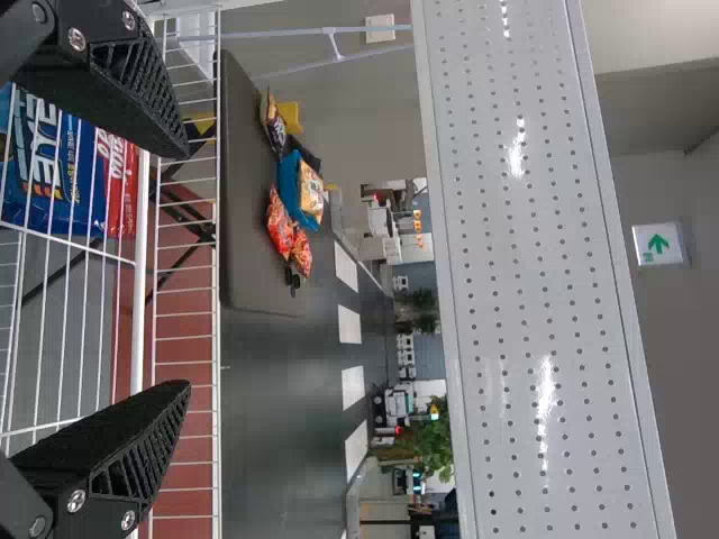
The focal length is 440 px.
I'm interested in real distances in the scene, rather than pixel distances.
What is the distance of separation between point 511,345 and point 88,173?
49.1cm

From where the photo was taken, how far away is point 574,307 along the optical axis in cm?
43.7

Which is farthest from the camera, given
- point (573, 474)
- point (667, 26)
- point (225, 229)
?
point (667, 26)

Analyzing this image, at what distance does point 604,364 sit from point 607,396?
3.0cm

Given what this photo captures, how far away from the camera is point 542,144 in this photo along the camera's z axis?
1.549ft

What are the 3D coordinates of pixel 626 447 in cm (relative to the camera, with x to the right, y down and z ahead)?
(24.3, 16.9, 40.8)

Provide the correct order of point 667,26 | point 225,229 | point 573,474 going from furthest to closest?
point 667,26 > point 225,229 > point 573,474

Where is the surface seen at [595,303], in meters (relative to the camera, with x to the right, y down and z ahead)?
(0.229, 0.037, 0.435)

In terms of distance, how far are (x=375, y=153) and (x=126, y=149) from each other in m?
1.67

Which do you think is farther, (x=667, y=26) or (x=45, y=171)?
(x=667, y=26)

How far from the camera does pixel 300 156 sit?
1787 millimetres

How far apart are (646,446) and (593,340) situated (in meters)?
0.10

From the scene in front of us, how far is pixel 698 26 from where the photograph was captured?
1.62 metres

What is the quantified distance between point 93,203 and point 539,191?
0.49 meters

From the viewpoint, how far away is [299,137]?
77.53 inches

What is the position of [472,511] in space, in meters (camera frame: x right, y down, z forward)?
(0.101, 0.231, 0.413)

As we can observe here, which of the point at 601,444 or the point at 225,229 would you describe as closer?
the point at 601,444

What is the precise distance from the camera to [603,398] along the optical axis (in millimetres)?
418

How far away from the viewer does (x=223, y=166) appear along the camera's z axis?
1221 millimetres

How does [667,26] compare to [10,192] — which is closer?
[10,192]

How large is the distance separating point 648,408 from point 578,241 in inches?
6.72

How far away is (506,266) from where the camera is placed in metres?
0.45

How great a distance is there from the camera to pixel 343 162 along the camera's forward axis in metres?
2.18
